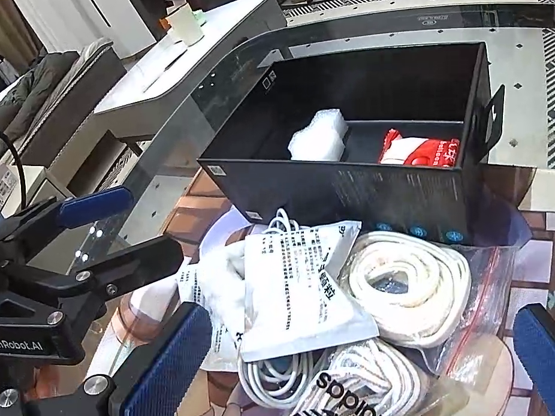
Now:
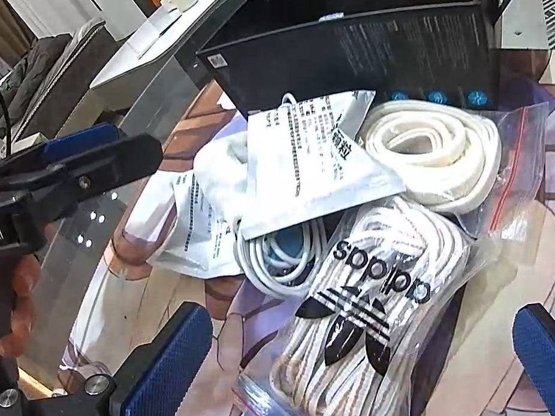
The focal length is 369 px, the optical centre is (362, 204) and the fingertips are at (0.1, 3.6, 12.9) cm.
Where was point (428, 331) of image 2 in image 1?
out of view
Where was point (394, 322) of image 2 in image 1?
out of view
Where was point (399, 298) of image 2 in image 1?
out of view
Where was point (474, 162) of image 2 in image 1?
[443, 304]
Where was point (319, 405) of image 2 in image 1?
out of view
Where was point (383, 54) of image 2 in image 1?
[369, 195]
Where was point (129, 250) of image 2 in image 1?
[135, 323]
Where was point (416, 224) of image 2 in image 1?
[384, 369]
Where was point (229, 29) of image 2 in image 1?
[228, 131]
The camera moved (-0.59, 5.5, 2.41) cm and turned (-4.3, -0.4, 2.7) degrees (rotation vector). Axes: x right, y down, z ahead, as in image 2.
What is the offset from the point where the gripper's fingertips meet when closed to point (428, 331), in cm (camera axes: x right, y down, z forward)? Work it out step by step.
Match in image 1: out of view, so can't triangulate
Depth by eye ~ 12.8 cm
Right of the camera ~ 2.4 cm
Down from the camera ~ 4.6 cm
Offset = (right, down, depth) - fingertips = (2.4, 4.6, 12.8) - (0.1, 3.6, 12.9) = (2.3, 1.0, -0.1) cm
Is that point where the fingertips would close? maybe
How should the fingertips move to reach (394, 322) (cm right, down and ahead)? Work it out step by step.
Match in image 1: out of view, so can't triangulate
Depth by eye ~ 12.0 cm
Right of the camera ~ 1.1 cm
Down from the camera ~ 4.0 cm
Offset = (right, down, depth) - fingertips = (1.1, 4.0, 12.0) - (0.1, 3.6, 12.9) = (1.0, 0.4, -0.9) cm
Is that point where the fingertips would close? yes
